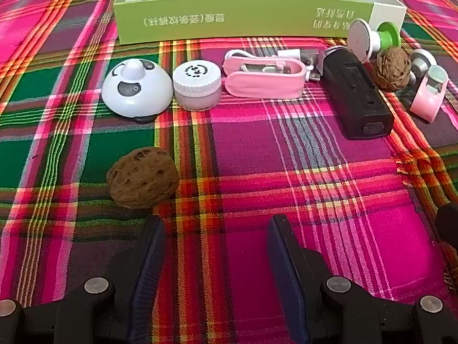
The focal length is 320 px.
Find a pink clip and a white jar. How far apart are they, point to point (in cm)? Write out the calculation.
Pink clip: pixel (265, 76), depth: about 17.5 cm
White jar: pixel (196, 85), depth: about 16.5 cm
Offset in the image plane: about 3.9 cm
Depth offset = 17.5 - 16.5 = 1.0 cm
Total distance = sqrt(offset in the image plane^2 + depth offset^2) = sqrt(3.9^2 + 1.0^2) = 4.0 cm
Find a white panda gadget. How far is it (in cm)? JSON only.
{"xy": [136, 88], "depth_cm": 16.7}
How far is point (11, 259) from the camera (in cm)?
11.5
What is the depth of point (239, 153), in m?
0.157
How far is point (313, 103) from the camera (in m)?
0.183
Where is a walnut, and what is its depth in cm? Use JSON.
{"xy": [391, 69], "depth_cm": 17.8}
